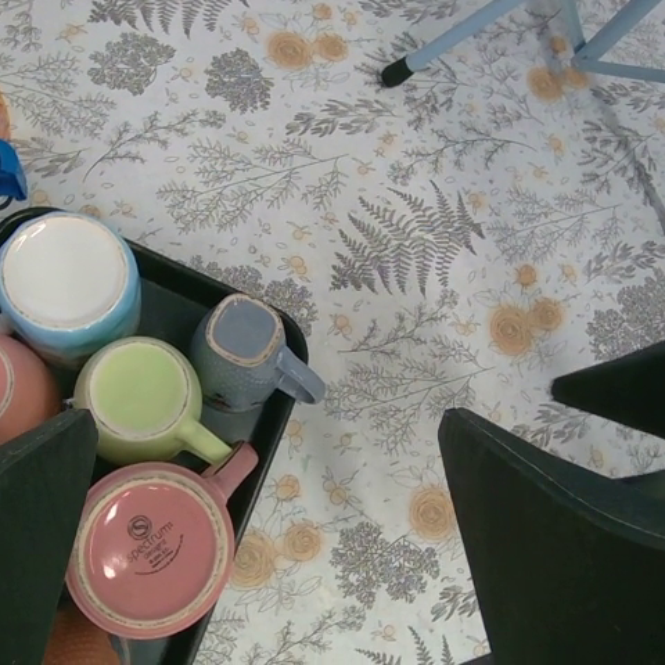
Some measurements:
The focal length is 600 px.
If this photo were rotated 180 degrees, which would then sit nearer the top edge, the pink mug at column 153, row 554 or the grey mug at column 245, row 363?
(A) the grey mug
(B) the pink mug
B
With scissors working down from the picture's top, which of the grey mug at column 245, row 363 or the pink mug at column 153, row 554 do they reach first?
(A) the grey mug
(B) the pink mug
A
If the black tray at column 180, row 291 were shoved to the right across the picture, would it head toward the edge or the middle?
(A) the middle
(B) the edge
A
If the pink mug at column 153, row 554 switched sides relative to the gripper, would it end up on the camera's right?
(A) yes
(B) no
A
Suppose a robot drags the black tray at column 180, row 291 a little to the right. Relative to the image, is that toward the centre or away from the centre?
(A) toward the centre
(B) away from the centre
A
